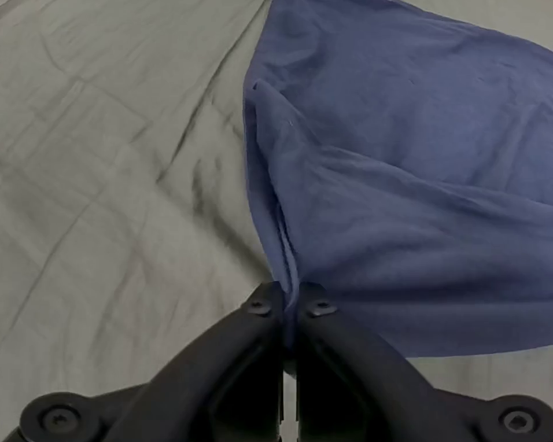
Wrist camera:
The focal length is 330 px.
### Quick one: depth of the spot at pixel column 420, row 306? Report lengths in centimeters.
From the lens, the spot at pixel column 420, row 306 is about 17.5 cm away.

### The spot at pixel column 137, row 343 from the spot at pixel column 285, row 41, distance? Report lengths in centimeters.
The distance of the spot at pixel column 137, row 343 from the spot at pixel column 285, row 41 is about 24.9 cm.

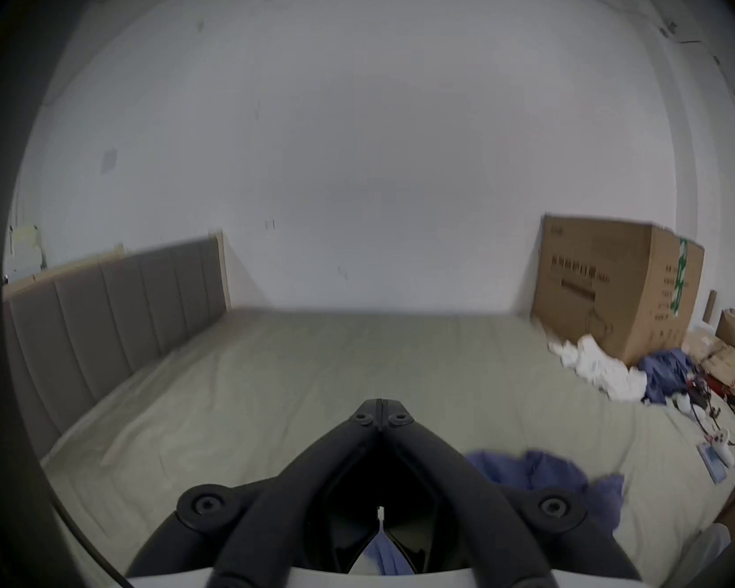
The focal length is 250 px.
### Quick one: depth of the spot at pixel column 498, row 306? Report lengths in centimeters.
From the lens, the spot at pixel column 498, row 306 is about 109.5 cm away.

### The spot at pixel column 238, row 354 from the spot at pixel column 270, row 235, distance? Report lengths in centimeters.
The distance of the spot at pixel column 238, row 354 from the spot at pixel column 270, row 235 is about 57.4 cm.

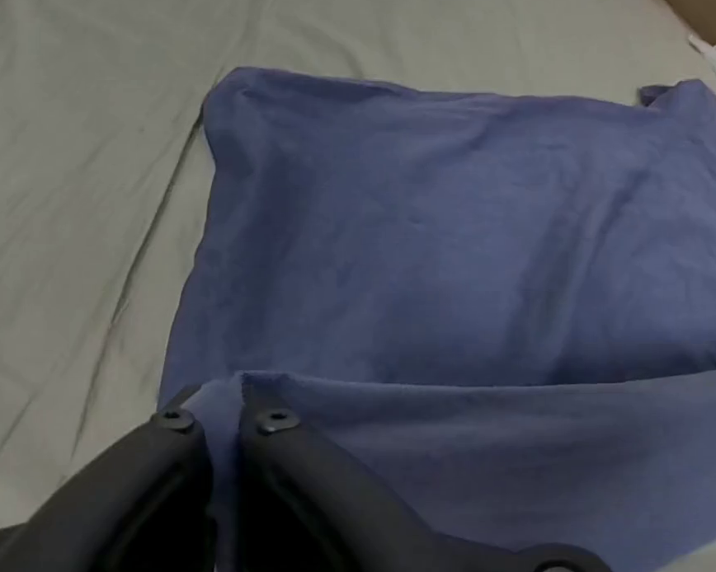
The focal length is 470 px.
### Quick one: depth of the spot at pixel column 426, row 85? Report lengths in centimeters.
From the lens, the spot at pixel column 426, row 85 is about 37.4 cm away.

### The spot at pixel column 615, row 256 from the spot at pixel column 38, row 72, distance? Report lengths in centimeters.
The distance of the spot at pixel column 615, row 256 from the spot at pixel column 38, row 72 is about 47.3 cm.

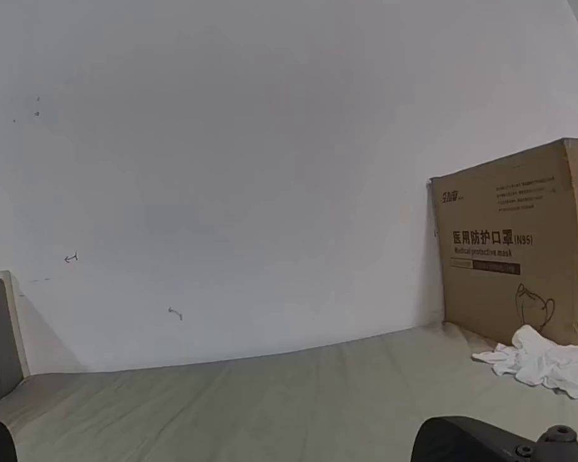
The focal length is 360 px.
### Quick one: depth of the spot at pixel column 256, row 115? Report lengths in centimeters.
From the lens, the spot at pixel column 256, row 115 is about 113.6 cm away.

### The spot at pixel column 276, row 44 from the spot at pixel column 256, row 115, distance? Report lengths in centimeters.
The distance of the spot at pixel column 276, row 44 from the spot at pixel column 256, row 115 is about 28.8 cm.

